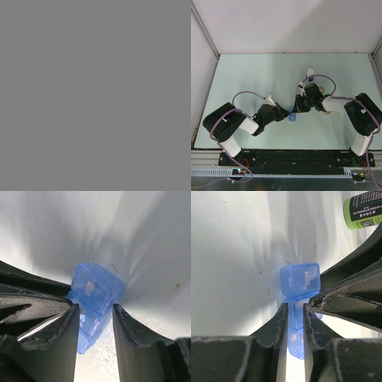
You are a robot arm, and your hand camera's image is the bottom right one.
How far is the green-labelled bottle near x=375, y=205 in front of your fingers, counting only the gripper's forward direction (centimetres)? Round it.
around 15 cm
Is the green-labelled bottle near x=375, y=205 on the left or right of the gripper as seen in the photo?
right
